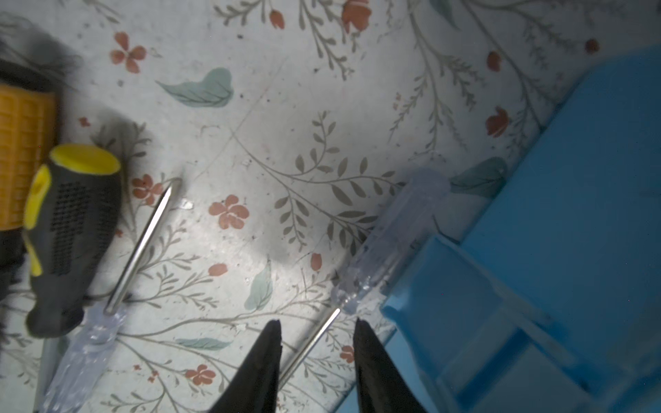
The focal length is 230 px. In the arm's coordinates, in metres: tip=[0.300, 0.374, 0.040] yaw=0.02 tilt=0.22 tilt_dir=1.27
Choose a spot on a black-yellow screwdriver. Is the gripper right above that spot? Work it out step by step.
Black-yellow screwdriver: at (74, 198)
Going straight down, the gripper lands at: (312, 287)
Offset right in the image ≈ -0.085 m
Offset up in the image ≈ 0.053 m
Image right, in the arm's axes = (cos(yaw), sin(yaw)) = (cos(0.02), sin(0.02)) = (1.000, 0.020)
Image up, in the arm's axes = (-sin(yaw), cos(yaw)) = (-0.020, 1.000)
Move = offset right · image right + offset up · image up = -0.085 · (1.000, 0.020) + 0.053 · (-0.020, 1.000) = (-0.086, 0.051) m
New position = tip + move = (0.300, 0.374) + (-0.086, 0.051) = (0.214, 0.425) m
Distance to move = √((-0.086)² + 0.051²) = 0.100 m
Lined up (within 0.02 m)? 0.100 ≥ 0.02, so no
